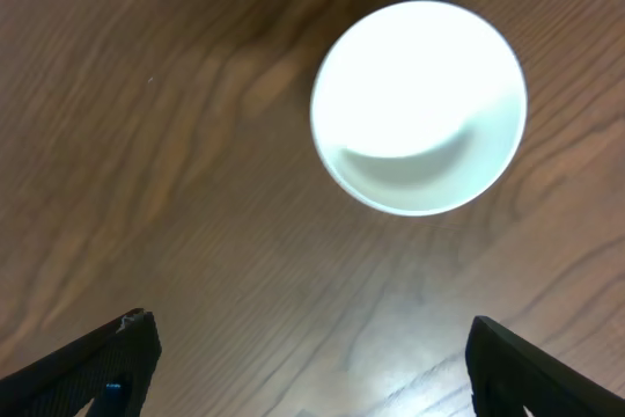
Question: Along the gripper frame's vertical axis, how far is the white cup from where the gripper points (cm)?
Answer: Around 2.9 cm up, I think.

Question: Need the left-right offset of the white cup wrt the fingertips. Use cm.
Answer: 7.5 cm to the right, more or less.

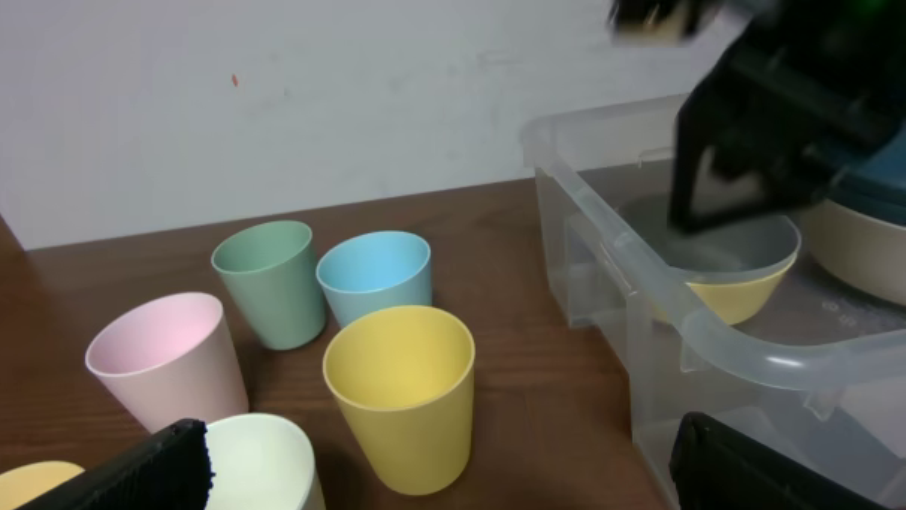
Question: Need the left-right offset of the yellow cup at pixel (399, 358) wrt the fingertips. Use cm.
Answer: 1.8 cm to the left, more or less.

